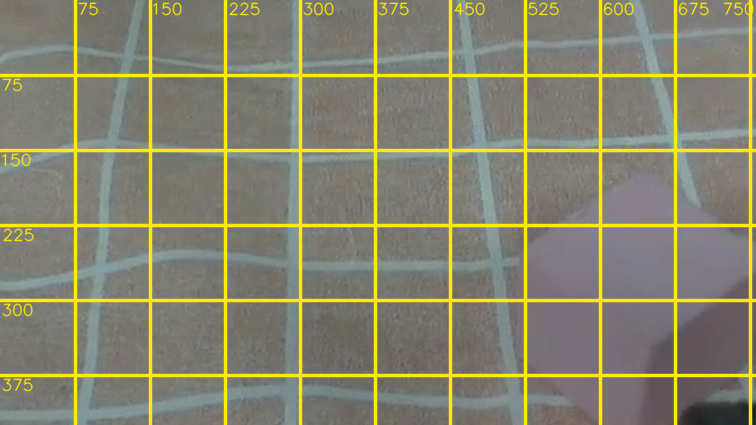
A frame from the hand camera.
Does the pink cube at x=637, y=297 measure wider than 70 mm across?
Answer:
no
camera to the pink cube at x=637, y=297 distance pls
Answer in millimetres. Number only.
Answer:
251
